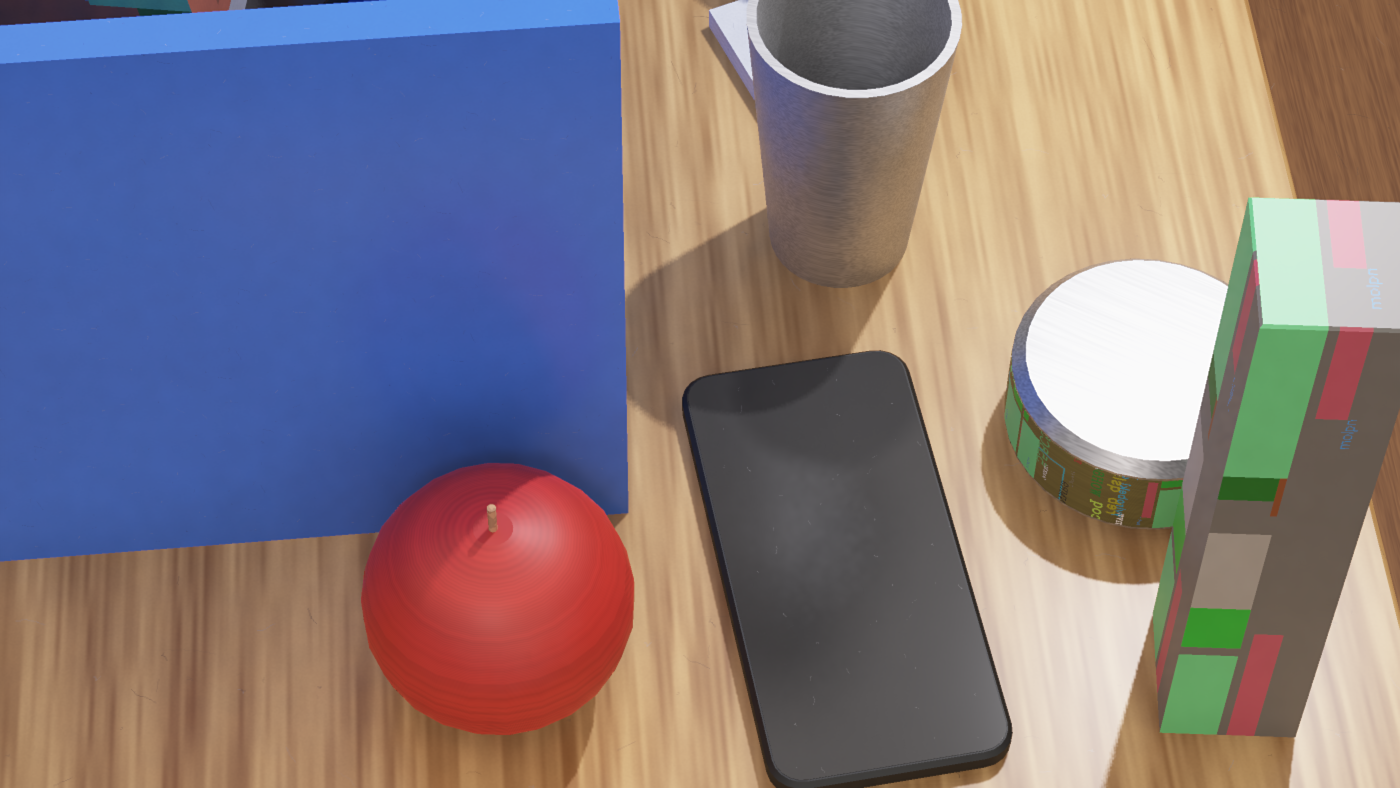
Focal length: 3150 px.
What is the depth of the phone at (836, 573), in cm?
96.2
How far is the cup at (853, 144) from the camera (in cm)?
97.1
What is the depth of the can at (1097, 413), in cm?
102.2
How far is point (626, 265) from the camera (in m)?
1.03
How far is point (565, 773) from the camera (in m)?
0.92
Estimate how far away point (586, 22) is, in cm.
79.6
